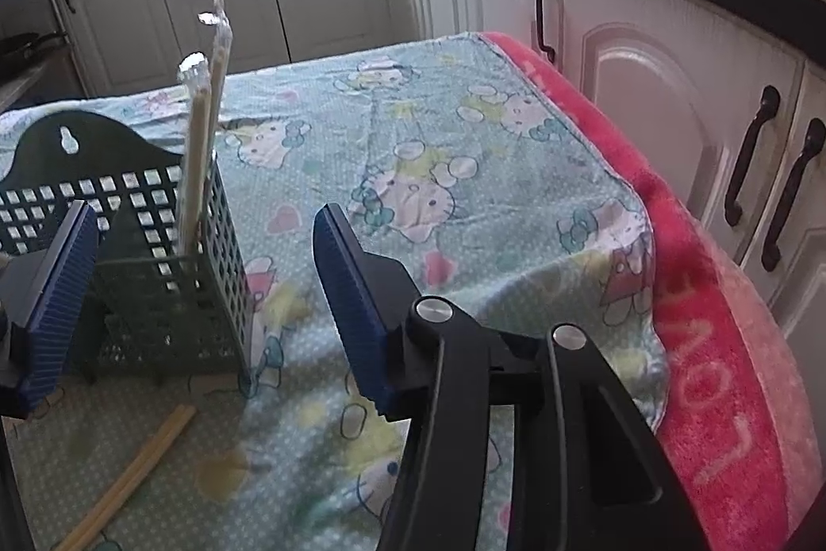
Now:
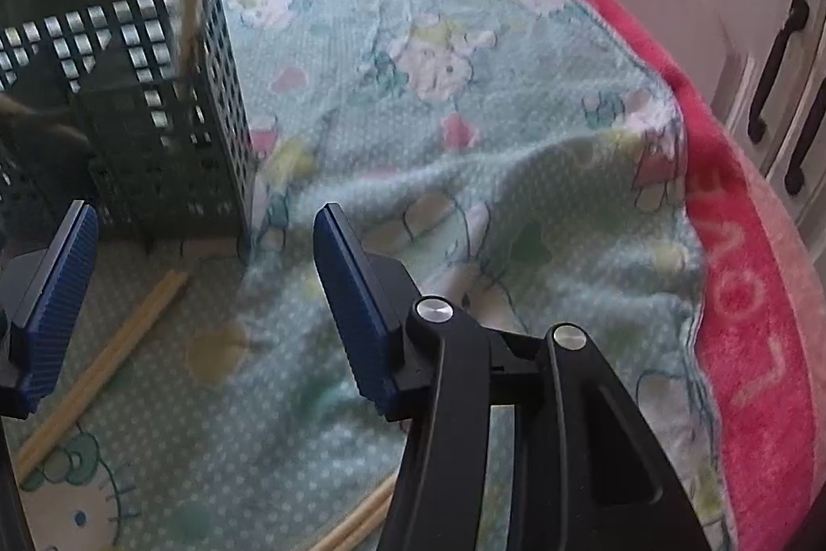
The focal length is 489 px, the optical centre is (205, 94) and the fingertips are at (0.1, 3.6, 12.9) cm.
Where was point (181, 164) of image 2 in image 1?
[187, 320]
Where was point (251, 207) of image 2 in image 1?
[250, 347]
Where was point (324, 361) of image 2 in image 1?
[315, 479]
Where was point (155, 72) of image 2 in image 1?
[161, 233]
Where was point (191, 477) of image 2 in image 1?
out of view
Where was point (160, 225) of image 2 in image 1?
[169, 366]
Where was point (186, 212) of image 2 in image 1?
[192, 358]
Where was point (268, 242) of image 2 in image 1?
[266, 379]
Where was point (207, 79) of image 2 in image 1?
[209, 257]
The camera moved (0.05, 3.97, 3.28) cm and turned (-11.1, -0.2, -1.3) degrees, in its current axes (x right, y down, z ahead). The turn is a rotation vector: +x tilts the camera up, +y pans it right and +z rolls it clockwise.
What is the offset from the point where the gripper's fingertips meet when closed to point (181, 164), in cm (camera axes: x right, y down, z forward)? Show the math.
Match in image 1: (187, 320)
Lens distortion: too large to triangulate
Estimated depth ≈ 23.0 cm
Right of the camera = (x − centre x) × depth ÷ focal length = (181 − 205) × 23.0 ÷ 489 = -1.1 cm
Down from the camera = (y − centre y) × depth ÷ focal length = (164 − 94) × 23.0 ÷ 489 = 3.3 cm
From the fingertips = (right, down, depth) − fingertips = (-1.1, 3.3, 23.0) − (0.1, 3.6, 12.9) = (-1.2, -0.3, 10.1) cm
Is that point where the fingertips would close? no
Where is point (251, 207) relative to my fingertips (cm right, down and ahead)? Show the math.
Match in image 1: (250, 347)
Lens distortion: too large to triangulate
Estimated depth ≈ 26.2 cm
Right of the camera = (x − centre x) × depth ÷ focal length = (251 − 205) × 26.2 ÷ 489 = 2.5 cm
Down from the camera = (y − centre y) × depth ÷ focal length = (207 − 94) × 26.2 ÷ 489 = 6.1 cm
From the fingertips = (right, down, depth) − fingertips = (2.5, 6.1, 26.2) − (0.1, 3.6, 12.9) = (2.4, 2.5, 13.3) cm
Is that point where the fingertips would close? no
